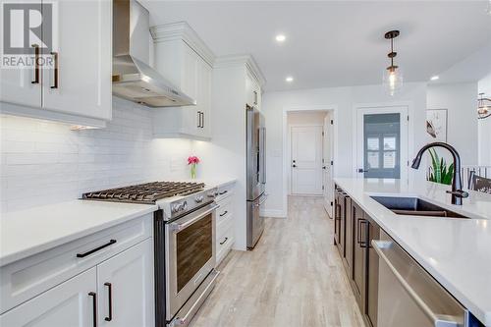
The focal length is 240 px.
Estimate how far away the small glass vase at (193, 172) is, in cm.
310.5
